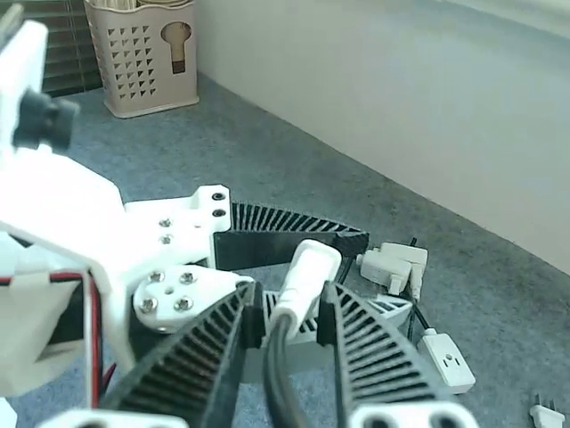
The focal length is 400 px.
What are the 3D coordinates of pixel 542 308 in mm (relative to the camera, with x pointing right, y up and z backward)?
(249, -93, -402)

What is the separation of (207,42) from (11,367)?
73.4 centimetres

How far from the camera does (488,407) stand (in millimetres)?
322

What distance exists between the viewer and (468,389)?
0.328 meters

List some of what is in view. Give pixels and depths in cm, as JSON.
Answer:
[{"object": "white two-prong plug", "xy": [303, 267], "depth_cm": 14.2}, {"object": "beige basket", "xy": [147, 53], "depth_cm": 61.8}]

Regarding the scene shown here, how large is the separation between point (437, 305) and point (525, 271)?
12.7cm

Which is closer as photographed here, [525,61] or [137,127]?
[525,61]

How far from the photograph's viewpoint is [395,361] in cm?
8.8

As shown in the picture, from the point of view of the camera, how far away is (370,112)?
58.9 cm

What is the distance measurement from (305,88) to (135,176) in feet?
1.002

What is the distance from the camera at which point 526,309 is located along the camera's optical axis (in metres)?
0.397

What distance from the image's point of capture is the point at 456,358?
32.8 cm

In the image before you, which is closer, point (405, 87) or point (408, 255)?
point (408, 255)

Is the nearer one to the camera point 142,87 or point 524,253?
point 524,253

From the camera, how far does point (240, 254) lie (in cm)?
16.9

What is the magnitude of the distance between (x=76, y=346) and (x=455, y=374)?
0.938ft

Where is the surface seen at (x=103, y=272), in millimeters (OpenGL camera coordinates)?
(-58, -18, -123)

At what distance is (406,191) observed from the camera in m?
0.523
